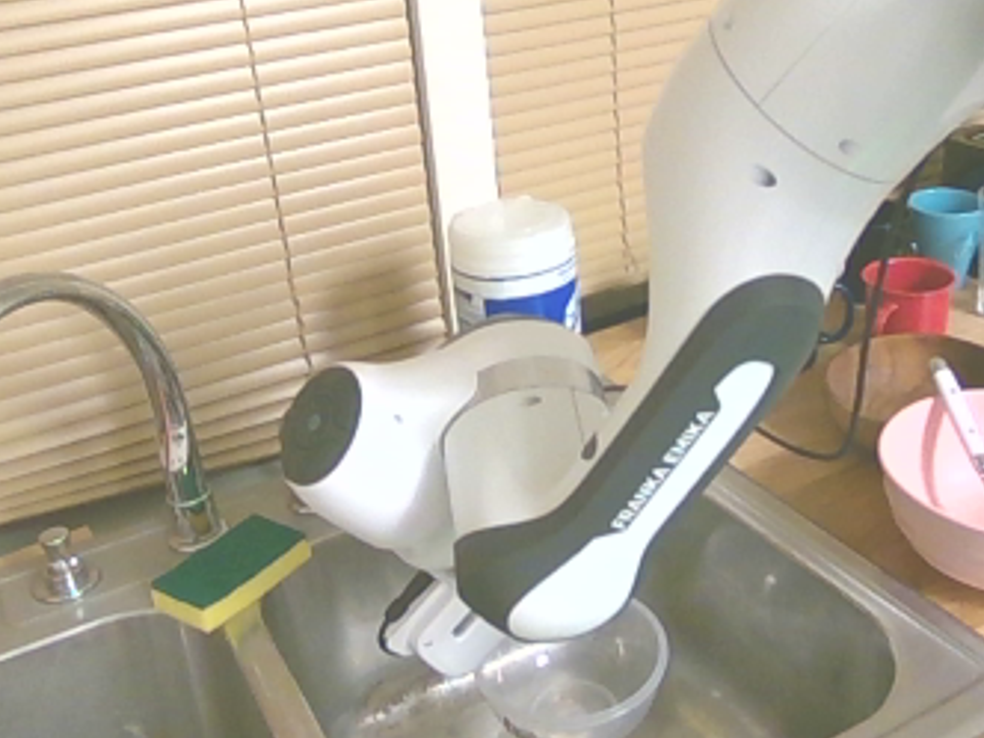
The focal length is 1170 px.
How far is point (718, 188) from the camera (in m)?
0.483
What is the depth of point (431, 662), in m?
0.776
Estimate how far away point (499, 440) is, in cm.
60.9
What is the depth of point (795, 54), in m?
0.448
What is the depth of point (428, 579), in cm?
75.2
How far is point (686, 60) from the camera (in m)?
0.500
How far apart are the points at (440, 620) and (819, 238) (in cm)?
40.1
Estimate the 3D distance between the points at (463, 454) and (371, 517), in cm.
6.8
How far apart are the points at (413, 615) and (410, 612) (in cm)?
0.3
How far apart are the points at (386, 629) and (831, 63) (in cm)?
48.6
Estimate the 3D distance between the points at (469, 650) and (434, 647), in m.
0.035
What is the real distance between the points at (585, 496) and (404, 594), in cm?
25.3
